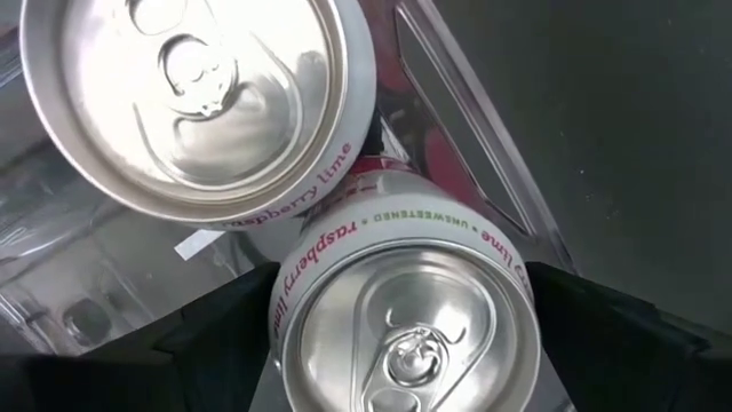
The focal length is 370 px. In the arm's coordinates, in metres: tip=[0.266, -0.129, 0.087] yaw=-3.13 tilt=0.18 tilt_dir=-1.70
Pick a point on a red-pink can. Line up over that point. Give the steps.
Red-pink can: pixel (407, 332)
Spot straight below the gripper: (403, 270)
Error right in the picture ≈ -0.002 m
Error up in the picture ≈ -0.007 m
Picture right, in the arm's axes = (cos(yaw), sin(yaw)) = (cos(-3.13), sin(-3.13)) = (-1.000, -0.012)
Picture up, in the arm's axes = (-sin(yaw), cos(yaw)) = (0.012, -1.000)
Move = error right * picture right + error up * picture up = -0.002 * (-1.000, -0.012) + (-0.007) * (0.012, -1.000) = (0.002, 0.007) m
Target = tip + move = (0.266, -0.129) + (0.002, 0.007) = (0.268, -0.122) m
Length of the move = sqrt(0.002^2 + 0.007^2) = 0.007 m
Lined up before the move (within 0.02 m)? 0.007 < 0.02, so yes
